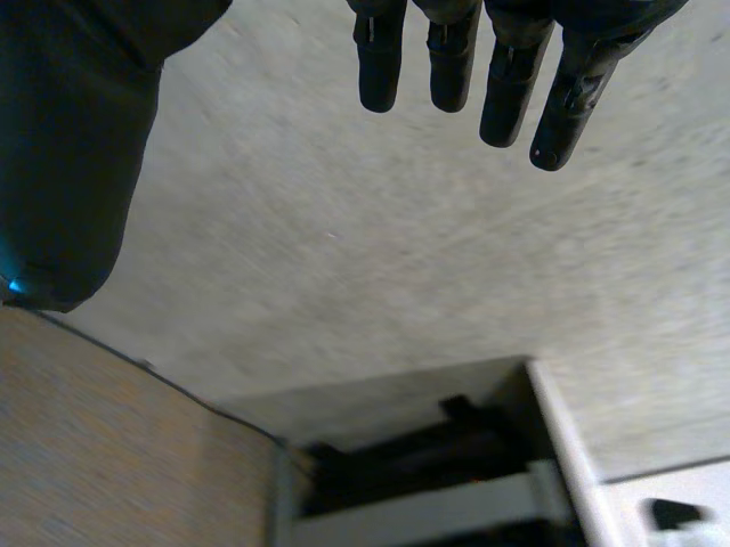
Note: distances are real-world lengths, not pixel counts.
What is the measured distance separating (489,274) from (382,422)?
1.971ft

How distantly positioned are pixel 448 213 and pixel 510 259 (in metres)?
0.166

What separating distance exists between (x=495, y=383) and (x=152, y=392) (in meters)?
0.805

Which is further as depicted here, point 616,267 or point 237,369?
point 237,369

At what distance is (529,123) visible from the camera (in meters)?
0.605

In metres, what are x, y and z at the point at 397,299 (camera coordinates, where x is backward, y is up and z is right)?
(-0.863, -0.056, 0.070)

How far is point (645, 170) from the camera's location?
0.674 metres

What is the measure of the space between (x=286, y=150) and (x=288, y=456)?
3.292 ft

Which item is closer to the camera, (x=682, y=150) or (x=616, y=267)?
(x=682, y=150)

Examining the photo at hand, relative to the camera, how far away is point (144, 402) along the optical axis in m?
0.972

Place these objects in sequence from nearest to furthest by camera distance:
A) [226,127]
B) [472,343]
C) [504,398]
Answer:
[226,127] < [472,343] < [504,398]

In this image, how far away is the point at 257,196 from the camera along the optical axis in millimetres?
675

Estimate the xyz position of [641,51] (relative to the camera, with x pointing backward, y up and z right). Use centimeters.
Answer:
(-54.9, 26.9, 34.6)

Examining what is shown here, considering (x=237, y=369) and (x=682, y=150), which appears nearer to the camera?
(x=682, y=150)

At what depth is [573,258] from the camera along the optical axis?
31.62 inches

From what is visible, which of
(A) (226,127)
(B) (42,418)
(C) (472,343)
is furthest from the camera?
(C) (472,343)

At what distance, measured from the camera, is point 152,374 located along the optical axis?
39.76 inches

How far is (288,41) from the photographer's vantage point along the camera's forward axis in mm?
521

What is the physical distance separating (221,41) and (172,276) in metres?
0.424

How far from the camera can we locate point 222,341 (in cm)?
93.6

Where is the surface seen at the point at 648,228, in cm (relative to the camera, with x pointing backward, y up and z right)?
(-75.9, 7.0, 48.9)

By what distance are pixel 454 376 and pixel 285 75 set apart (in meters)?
0.788

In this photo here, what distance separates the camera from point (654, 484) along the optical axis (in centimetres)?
141.6
